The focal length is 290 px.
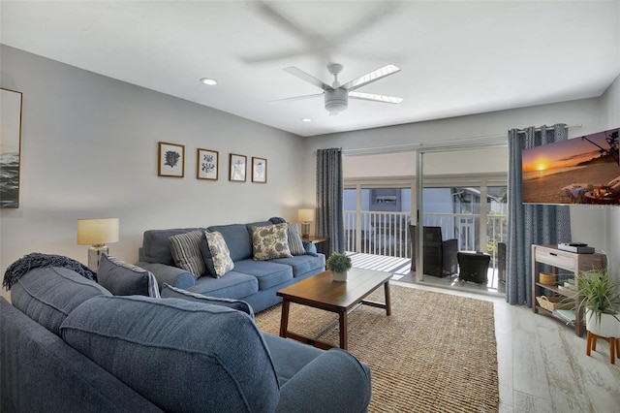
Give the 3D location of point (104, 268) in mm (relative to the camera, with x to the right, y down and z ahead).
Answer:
(-1060, 317, 1502)

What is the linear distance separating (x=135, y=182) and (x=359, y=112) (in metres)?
2.82

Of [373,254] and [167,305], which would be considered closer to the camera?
[167,305]

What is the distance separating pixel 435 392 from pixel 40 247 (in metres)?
3.22

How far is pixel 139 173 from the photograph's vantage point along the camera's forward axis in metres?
3.09

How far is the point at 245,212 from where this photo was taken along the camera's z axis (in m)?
4.32

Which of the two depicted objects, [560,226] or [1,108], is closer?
[1,108]

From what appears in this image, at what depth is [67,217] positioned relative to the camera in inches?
102

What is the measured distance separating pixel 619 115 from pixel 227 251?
3.97 meters

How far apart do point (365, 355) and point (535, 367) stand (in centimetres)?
123

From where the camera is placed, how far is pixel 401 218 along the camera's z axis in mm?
6105

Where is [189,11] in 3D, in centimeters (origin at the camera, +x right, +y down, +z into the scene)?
(-77, -124, 185)

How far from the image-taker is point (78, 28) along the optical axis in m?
2.05

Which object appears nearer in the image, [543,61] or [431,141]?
[543,61]

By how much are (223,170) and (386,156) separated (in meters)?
3.42

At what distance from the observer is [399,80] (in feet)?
9.36

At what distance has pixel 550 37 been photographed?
209cm

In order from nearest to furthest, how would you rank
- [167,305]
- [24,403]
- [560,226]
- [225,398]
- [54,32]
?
1. [225,398]
2. [167,305]
3. [24,403]
4. [54,32]
5. [560,226]

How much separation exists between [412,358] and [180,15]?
9.63 feet

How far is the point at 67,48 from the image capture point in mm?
2318

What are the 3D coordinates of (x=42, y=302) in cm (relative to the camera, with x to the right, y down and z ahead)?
(-96, 35, 104)

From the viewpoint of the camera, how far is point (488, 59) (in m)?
2.42

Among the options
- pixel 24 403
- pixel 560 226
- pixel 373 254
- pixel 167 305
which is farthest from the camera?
pixel 373 254
